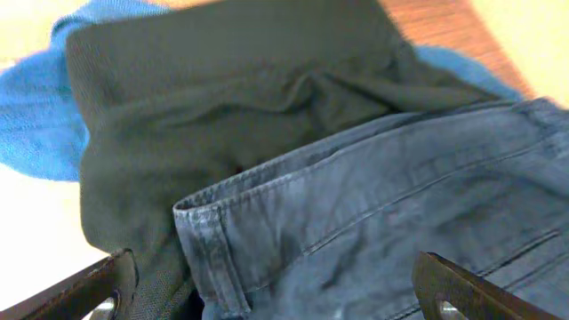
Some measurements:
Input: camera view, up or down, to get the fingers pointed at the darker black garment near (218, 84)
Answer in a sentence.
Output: To aim directly at the darker black garment, the end effector must shift, in its own camera frame, up.
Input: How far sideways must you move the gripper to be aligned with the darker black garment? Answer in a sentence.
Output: Lining my fingers up with the darker black garment takes a sideways move of 3.4 centimetres left.
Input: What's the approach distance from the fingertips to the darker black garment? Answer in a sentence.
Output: The gripper's remaining advance to be level with the darker black garment is 8.1 centimetres.
